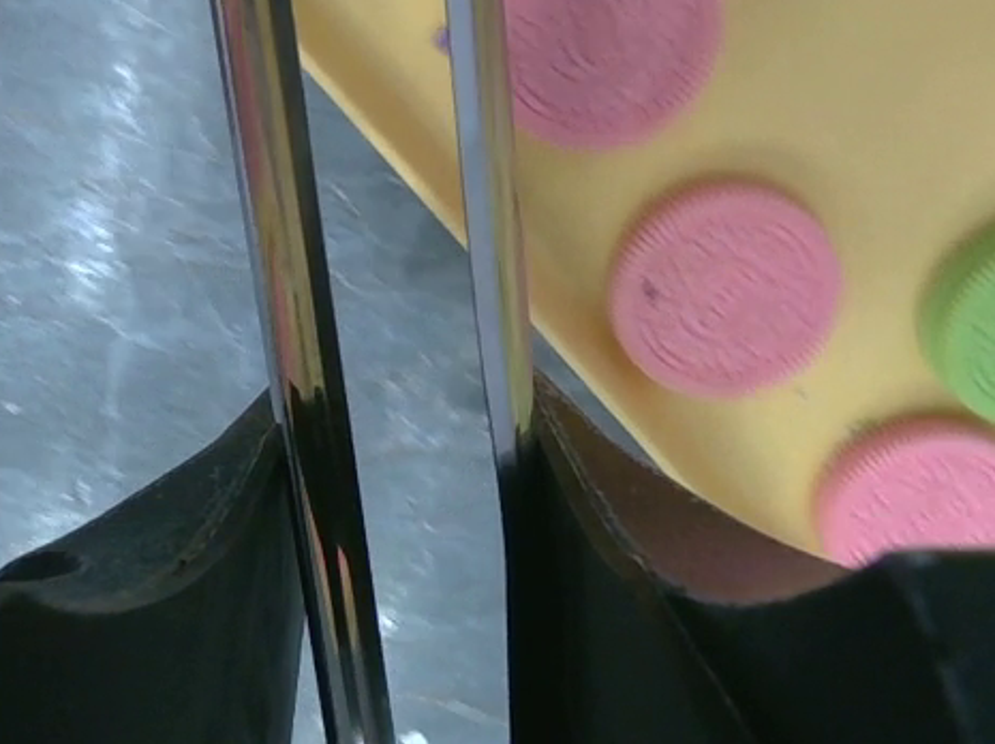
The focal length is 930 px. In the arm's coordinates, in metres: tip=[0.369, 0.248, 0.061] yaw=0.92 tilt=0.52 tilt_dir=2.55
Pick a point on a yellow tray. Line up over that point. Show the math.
Yellow tray: at (942, 86)
Where the gripper would land: (422, 286)
Offset right in the picture ≈ 0.096 m
Offset up in the picture ≈ 0.043 m
Picture right, in the arm's axes = (cos(yaw), sin(yaw)) = (cos(0.92), sin(0.92)) = (0.606, 0.796)
Picture up, in the arm's axes = (-sin(yaw), cos(yaw)) = (-0.796, 0.606)
Move = offset right · picture right + offset up · picture up = 0.096 · (0.606, 0.796) + 0.043 · (-0.796, 0.606) = (0.024, 0.102) m
Target = tip + move = (0.369, 0.248) + (0.024, 0.102) = (0.393, 0.350) m
Length of the move = √(0.024² + 0.102²) = 0.105 m
Lined up already (within 0.02 m)? 0.105 ≥ 0.02, so no
